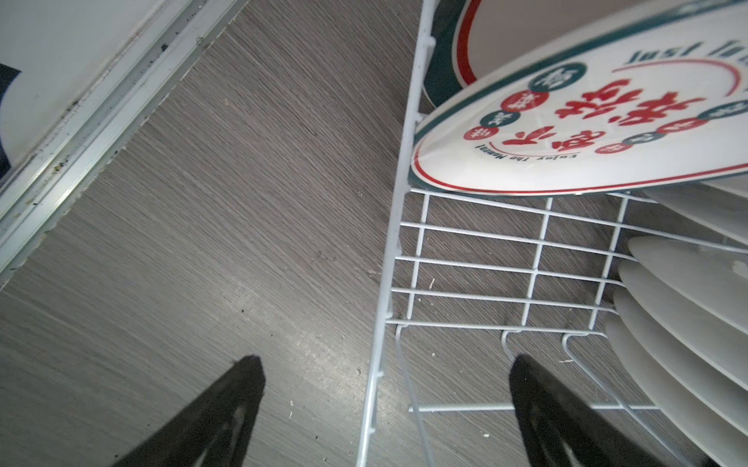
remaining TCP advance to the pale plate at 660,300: 0.094 m.
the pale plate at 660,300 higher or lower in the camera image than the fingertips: Higher.
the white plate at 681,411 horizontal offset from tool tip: Right: 0.207 m.
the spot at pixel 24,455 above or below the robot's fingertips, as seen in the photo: Below.
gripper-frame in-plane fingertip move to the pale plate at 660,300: Right: 0.218 m and down: 0.053 m.
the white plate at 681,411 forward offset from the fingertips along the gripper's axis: 0.043 m.
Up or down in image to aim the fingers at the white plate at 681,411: Down.
